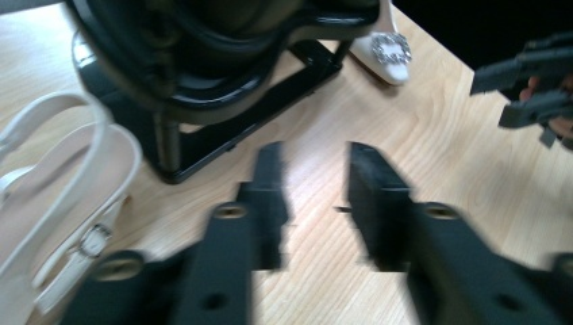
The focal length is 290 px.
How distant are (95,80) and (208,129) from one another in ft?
0.361

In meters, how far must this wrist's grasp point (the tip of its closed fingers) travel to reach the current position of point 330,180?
0.195

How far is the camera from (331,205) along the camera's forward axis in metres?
0.288

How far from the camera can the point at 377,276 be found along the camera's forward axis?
0.873ft

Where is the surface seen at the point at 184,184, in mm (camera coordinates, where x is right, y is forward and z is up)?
(-89, 254, -19)

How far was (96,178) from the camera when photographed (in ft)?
0.568

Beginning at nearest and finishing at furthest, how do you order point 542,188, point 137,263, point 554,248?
point 137,263 < point 554,248 < point 542,188

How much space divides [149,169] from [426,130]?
0.337 meters

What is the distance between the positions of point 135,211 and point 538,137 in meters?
0.580

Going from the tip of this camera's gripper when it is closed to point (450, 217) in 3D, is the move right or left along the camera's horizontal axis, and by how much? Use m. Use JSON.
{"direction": "right", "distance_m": 0.030}

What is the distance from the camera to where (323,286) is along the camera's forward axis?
24.7 centimetres

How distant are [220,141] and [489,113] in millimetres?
427

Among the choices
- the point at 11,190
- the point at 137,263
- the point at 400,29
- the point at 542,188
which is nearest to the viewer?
the point at 137,263

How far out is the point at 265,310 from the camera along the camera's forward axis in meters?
0.225

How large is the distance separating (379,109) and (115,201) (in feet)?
1.040

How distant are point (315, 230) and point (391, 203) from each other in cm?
19.6

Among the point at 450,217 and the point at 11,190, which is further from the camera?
the point at 11,190

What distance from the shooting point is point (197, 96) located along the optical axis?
17.4cm

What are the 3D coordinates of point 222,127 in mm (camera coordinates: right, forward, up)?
(-61, 280, 33)

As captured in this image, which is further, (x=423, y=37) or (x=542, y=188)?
(x=423, y=37)

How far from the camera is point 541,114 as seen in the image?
0.782 ft

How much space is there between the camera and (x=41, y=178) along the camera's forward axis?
6.68 inches

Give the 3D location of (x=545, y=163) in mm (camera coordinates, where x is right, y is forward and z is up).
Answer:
(388, 437, -1)

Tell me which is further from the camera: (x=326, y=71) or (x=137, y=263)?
(x=326, y=71)

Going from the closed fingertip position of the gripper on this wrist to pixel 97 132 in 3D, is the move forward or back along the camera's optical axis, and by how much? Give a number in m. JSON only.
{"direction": "forward", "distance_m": 0.032}

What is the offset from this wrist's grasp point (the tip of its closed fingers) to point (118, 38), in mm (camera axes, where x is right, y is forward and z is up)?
(-98, 40, 67)

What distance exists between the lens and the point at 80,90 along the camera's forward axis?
26.7 cm
